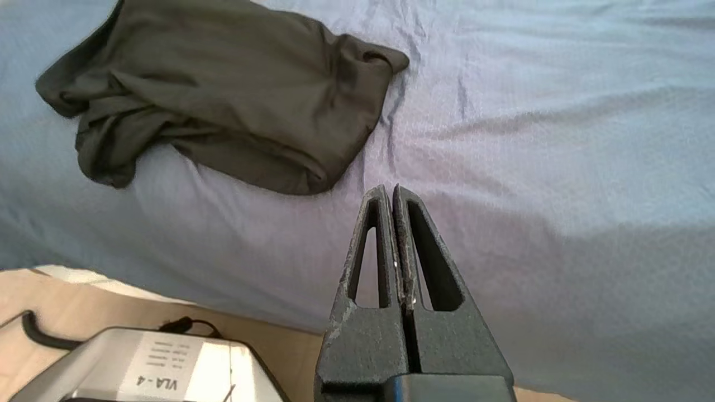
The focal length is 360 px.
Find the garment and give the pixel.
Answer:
[224, 95]

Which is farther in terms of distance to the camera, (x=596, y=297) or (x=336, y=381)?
(x=596, y=297)

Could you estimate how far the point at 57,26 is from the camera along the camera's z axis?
482 mm

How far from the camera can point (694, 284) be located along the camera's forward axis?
0.787 ft

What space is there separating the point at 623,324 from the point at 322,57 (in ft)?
1.177

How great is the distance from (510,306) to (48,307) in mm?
1109

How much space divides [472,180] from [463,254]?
0.226ft

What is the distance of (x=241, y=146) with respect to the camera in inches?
13.06

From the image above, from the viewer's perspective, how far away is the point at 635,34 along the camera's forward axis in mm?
398

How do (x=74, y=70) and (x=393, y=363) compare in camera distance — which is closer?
(x=393, y=363)

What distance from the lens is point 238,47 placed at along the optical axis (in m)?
0.381

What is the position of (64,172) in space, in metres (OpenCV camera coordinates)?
(-0.286, -0.030, 0.349)

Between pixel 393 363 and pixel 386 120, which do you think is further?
pixel 386 120

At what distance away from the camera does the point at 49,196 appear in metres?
0.349

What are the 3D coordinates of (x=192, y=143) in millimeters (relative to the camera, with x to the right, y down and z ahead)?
(-154, -56, 338)

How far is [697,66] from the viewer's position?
34.7cm

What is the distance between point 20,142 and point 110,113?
0.361 feet

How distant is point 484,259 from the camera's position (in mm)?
270
